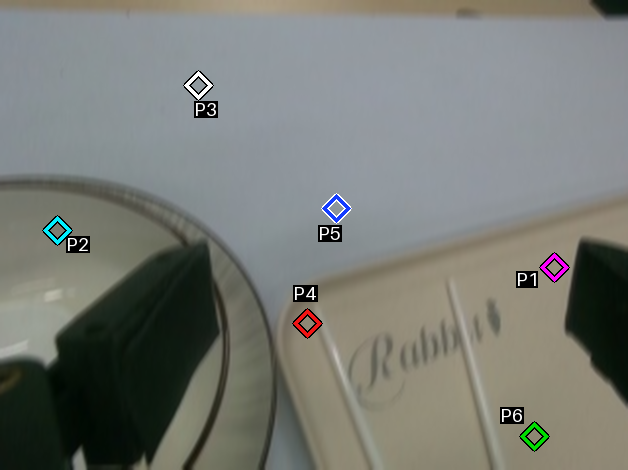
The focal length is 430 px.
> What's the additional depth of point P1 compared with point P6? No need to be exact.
6 cm
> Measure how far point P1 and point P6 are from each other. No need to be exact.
11 cm
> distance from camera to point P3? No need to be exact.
29 cm
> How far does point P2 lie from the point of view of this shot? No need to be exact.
15 cm
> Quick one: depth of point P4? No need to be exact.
21 cm
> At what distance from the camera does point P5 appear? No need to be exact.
26 cm
